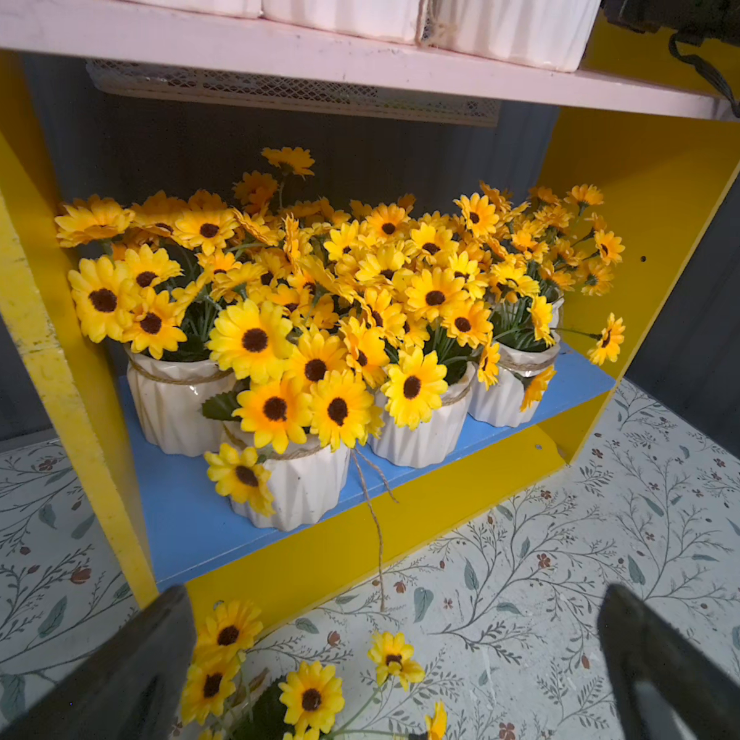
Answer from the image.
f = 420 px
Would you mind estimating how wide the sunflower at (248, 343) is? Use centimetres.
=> 3.6
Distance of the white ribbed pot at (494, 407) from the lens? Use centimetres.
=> 38.3
